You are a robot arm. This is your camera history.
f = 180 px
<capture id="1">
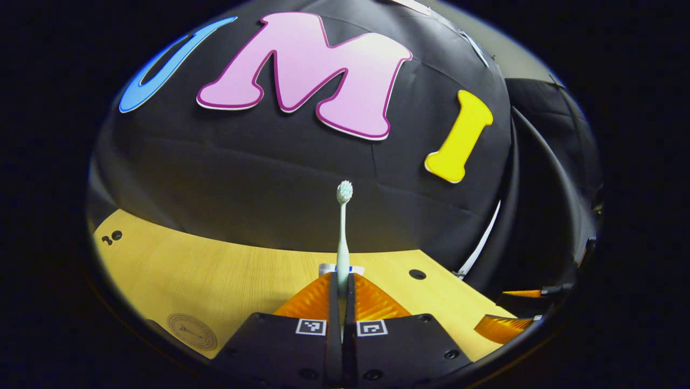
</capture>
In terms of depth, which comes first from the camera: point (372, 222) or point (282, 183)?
point (282, 183)

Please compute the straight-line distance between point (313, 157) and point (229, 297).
31.2 cm

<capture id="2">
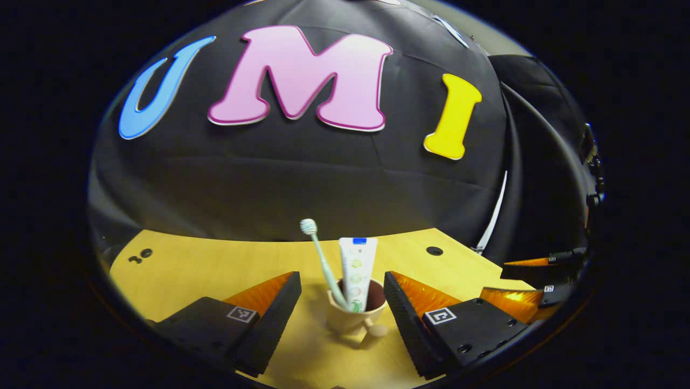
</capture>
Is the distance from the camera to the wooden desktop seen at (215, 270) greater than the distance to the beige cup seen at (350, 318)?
yes

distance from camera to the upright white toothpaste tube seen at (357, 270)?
19.8 cm

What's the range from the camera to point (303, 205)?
38.2 cm

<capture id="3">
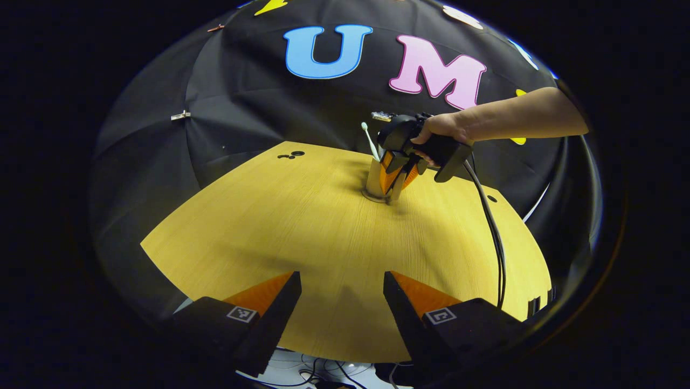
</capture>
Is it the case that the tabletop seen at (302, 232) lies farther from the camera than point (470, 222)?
no

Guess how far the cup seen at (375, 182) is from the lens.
41.3 cm

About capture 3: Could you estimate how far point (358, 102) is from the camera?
52.6 cm

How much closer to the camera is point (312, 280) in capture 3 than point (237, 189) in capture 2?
8.4 cm

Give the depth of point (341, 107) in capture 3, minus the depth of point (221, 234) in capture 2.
20.2 cm

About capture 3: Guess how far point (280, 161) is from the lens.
54.7 cm

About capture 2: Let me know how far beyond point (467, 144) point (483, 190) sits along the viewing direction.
11.4 cm

